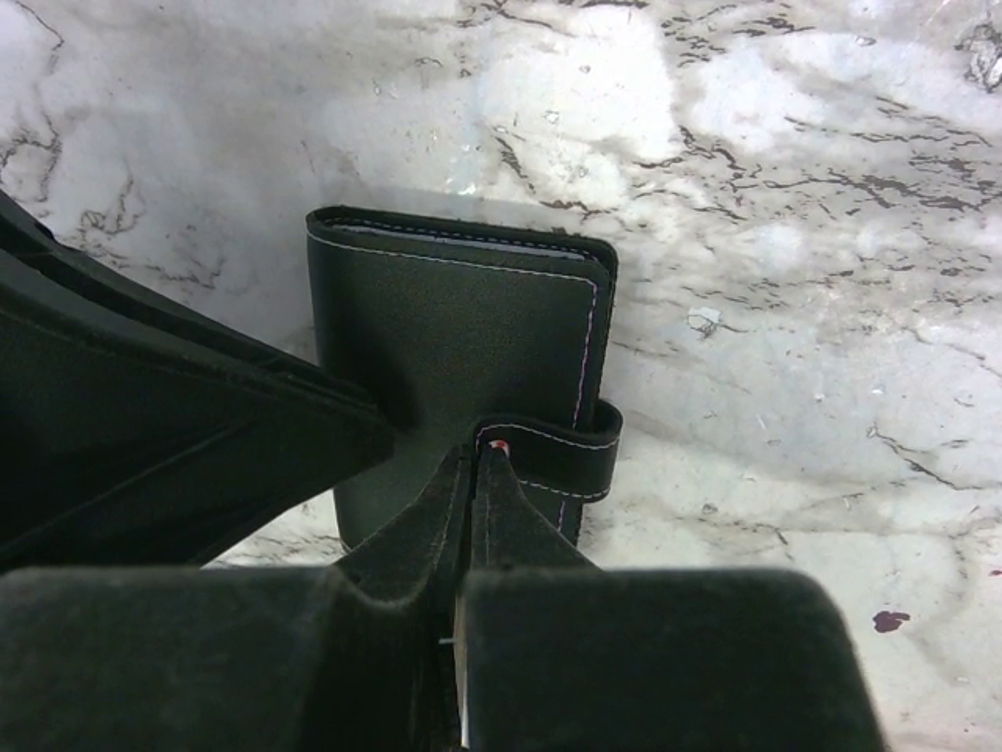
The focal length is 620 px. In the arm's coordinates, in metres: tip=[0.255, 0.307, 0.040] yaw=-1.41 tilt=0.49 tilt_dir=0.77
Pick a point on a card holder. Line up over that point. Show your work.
Card holder: at (472, 328)
Spot straight below the gripper: (512, 409)
Gap right in the picture ≈ -0.003 m
Gap up in the picture ≈ 0.032 m
Picture right, in the arm's axes = (cos(yaw), sin(yaw)) = (cos(-1.41), sin(-1.41)) = (0.160, -0.987)
Picture up, in the arm's axes = (-sin(yaw), cos(yaw)) = (0.987, 0.160)
Move = gap right × picture right + gap up × picture up = -0.003 × (0.160, -0.987) + 0.032 × (0.987, 0.160) = (0.031, 0.008) m
New position = tip + move = (0.255, 0.307) + (0.031, 0.008) = (0.286, 0.315) m
Length of the move = √(0.031² + 0.008²) = 0.032 m
Already lined up (within 0.02 m)? 0.032 ≥ 0.02, so no
